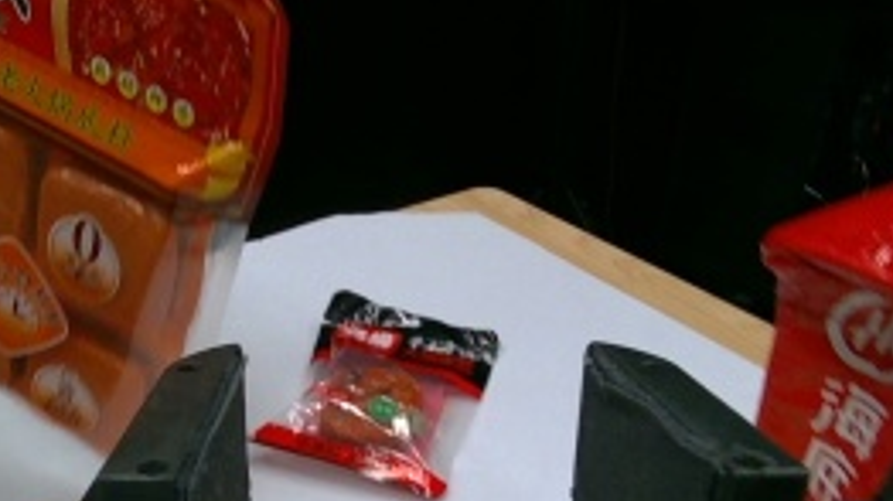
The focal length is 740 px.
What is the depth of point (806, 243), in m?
0.19
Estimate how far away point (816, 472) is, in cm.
21.7
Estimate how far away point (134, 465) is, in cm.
7.2
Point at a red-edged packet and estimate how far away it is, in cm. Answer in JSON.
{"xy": [380, 414], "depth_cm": 40.8}
